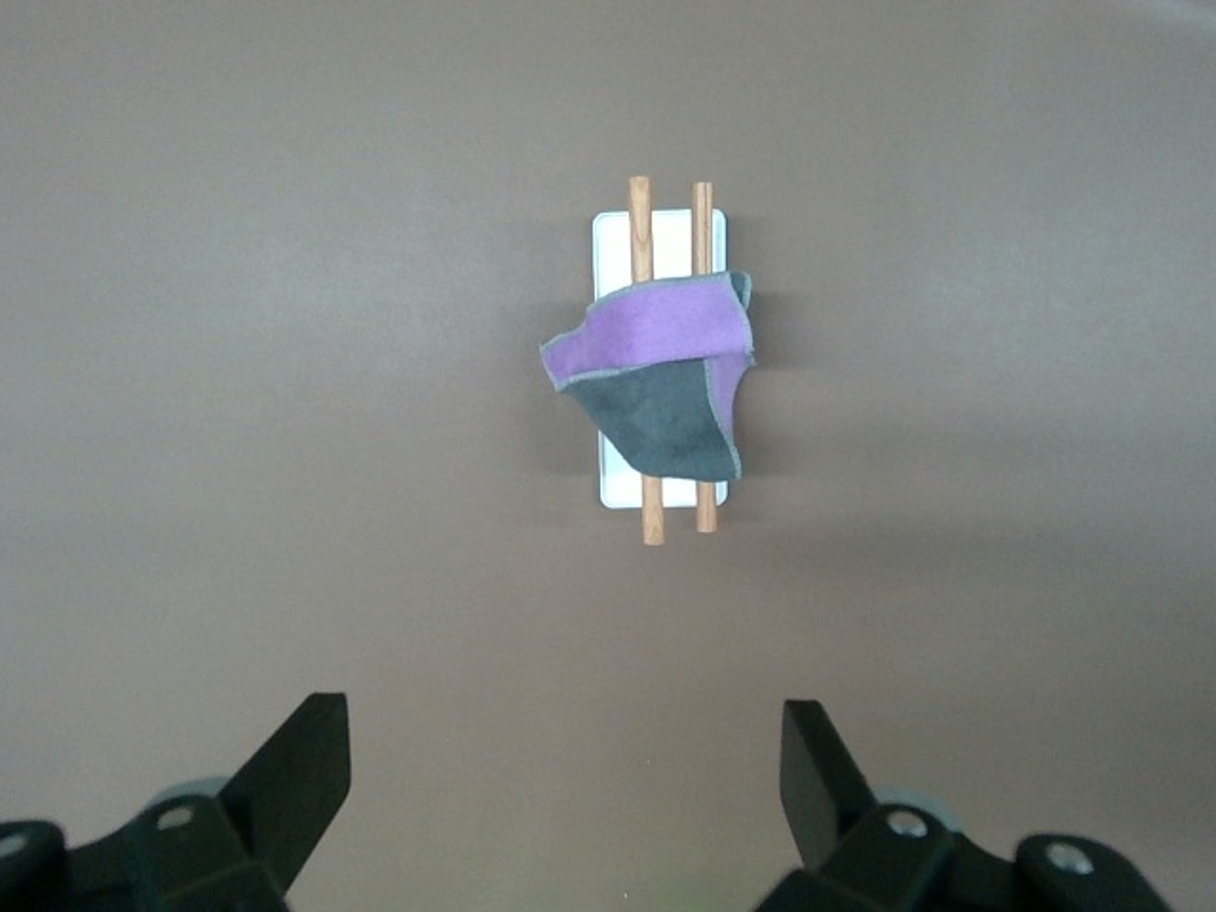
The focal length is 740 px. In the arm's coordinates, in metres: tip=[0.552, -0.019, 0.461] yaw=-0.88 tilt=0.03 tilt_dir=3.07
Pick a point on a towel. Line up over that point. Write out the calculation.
Towel: pixel (660, 352)
Going straight down, the gripper lands at: (614, 478)
Error right in the image ~ 0.035 m
Error up in the image ~ 0.098 m
Image right, in the arm's axes = (cos(yaw), sin(yaw)) = (cos(-0.88), sin(-0.88)) = (0.637, -0.771)
Image up, in the arm's axes = (-sin(yaw), cos(yaw)) = (0.771, 0.637)
Move = error right * image right + error up * image up = 0.035 * (0.637, -0.771) + 0.098 * (0.771, 0.637) = (0.098, 0.035) m
Goal = tip + move = (0.552, -0.019) + (0.098, 0.035) = (0.650, 0.016) m
Length of the move = sqrt(0.098**2 + 0.035**2) = 0.104 m
Lined up before moving (within 0.02 m)? 0.104 >= 0.02, so no
